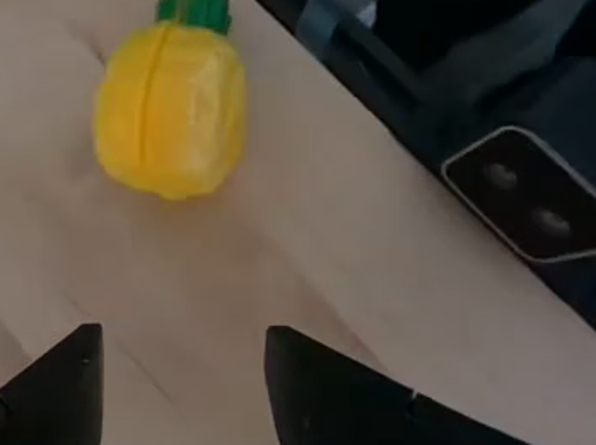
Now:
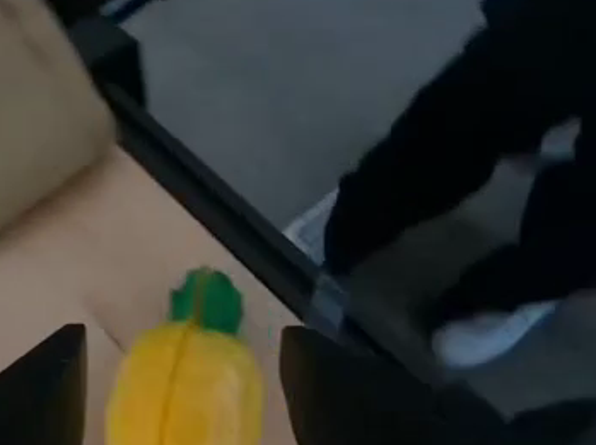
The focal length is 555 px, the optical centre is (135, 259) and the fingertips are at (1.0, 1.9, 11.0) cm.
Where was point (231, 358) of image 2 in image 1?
[213, 50]
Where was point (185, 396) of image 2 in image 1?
[166, 83]
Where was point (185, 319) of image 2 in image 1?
[168, 19]
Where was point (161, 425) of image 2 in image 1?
[143, 111]
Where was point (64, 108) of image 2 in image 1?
out of view
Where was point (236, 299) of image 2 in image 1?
[222, 0]
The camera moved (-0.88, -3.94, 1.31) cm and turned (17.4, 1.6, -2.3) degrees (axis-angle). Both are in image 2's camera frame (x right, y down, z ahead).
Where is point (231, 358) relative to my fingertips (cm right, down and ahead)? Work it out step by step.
In image 1: (213, 50)
Lens distortion: small
Without the rotation = (213, 50) rotated by (-17.4, -1.6, 2.3) degrees = (197, 231)
Shift in y = 231 - 358 = -127 px
Pixels from centre = 231 - 259 = -28 px
Depth = (focal length * move down - pixels from centre * move ahead) / shift = (555 * (-3.94) - (-28) * 1.31) / (-127) = (-2186.7 - (-36.68)) / (-127) = -2150.02 / (-127) = 16.9 cm
Right of the camera = (x - centre x) * depth / focal length = (231 - 135) * 16.9 / 555 = 2.9 cm
Down from the camera = (y - centre y) * depth / focal length = (358 - 259) * 16.9 / 555 = 3.0 cm
From the fingertips = (right, down, depth) - fingertips = (2.9, 3.0, 16.9) - (1.0, 1.9, 11.0) = (1.9, 1.1, 5.9) cm
Would the fingertips close on that exact spot? no
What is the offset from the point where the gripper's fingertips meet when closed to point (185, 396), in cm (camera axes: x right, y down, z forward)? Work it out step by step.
In image 1: (166, 83)
Lens distortion: small
Without the rotation = (166, 83) rotated by (-17.4, -1.6, 2.3) degrees = (153, 258)
Shift in y = 258 - 396 = -138 px
Pixels from centre = 258 - 259 = -1 px
Depth = (focal length * move down - pixels from centre * move ahead) / shift = (555 * (-3.94) - (-1) * 1.31) / (-138) = (-2186.7 - (-1.31)) / (-138) = -2185.39 / (-138) = 15.8 cm
Right of the camera = (x - centre x) * depth / focal length = (185 - 135) * 15.8 / 555 = 1.4 cm
Down from the camera = (y - centre y) * depth / focal length = (396 - 259) * 15.8 / 555 = 3.9 cm
From the fingertips = (right, down, depth) - fingertips = (1.4, 3.9, 15.8) - (1.0, 1.9, 11.0) = (0.4, 2.0, 4.8) cm
Would the fingertips close on that exact spot? no
